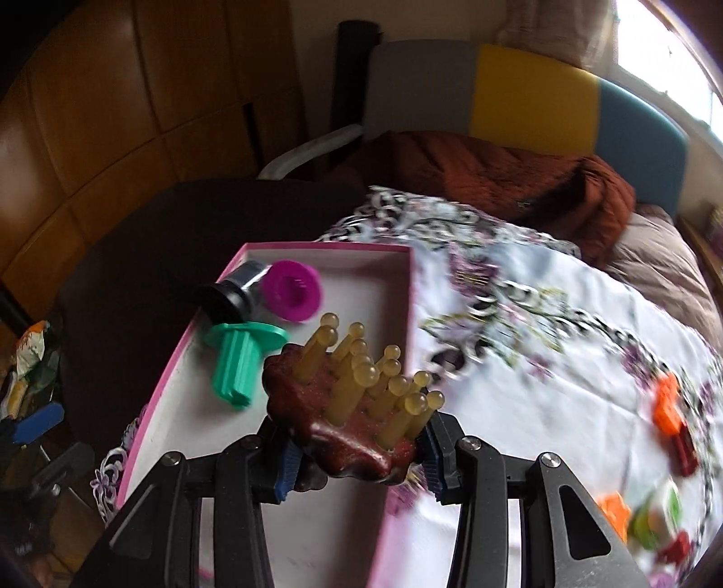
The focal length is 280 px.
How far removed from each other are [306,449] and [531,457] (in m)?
0.179

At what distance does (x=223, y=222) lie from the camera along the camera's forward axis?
1.325 feet

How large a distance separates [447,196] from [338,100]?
74.9cm

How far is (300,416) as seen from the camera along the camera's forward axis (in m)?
0.074

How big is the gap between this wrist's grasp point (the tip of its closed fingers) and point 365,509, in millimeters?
88

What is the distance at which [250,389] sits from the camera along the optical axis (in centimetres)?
18.8

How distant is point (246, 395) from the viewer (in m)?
0.181

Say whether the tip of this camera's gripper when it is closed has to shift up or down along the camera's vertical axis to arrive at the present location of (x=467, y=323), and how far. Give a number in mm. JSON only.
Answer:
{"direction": "up", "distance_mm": 30}

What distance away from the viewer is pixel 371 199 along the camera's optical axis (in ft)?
1.185

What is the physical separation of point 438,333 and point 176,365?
233 millimetres

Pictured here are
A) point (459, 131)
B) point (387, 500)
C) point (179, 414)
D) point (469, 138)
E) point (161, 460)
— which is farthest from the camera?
point (459, 131)

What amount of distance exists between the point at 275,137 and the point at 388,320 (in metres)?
1.226

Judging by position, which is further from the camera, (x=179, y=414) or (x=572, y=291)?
(x=572, y=291)

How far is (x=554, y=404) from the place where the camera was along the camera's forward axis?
181 mm

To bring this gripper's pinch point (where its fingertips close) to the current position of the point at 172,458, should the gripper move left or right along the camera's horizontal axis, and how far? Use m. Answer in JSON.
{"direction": "left", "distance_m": 0.057}

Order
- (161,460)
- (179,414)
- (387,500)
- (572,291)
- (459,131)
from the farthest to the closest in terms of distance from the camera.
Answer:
(459,131), (572,291), (179,414), (387,500), (161,460)

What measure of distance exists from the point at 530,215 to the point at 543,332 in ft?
1.164

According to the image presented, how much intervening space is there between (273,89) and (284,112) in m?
0.142

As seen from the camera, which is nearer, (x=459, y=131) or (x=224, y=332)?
(x=224, y=332)

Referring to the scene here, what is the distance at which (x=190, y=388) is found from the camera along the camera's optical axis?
20.8 cm

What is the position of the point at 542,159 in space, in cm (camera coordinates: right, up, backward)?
(45.0, 38.5, -49.4)

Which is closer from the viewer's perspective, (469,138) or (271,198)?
(271,198)

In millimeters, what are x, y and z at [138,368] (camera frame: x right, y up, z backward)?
(-241, -57, -228)

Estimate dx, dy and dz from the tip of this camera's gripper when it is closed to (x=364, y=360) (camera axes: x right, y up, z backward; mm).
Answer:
(0, 23, 42)

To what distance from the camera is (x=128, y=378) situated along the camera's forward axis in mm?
220

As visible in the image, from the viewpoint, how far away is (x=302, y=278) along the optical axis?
8.92 inches

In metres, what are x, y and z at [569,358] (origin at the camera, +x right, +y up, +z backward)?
(0.198, -0.039, -0.206)
